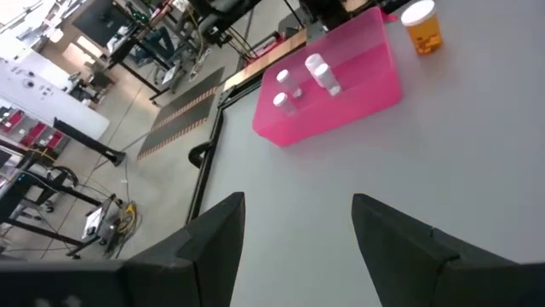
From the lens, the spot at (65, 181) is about twelve feet away.
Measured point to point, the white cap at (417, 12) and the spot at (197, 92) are eleven feet apart.
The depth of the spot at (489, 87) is one foot.
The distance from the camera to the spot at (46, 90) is fourteen feet.
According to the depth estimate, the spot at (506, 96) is one foot from the camera.
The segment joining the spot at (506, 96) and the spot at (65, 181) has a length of fourteen feet.
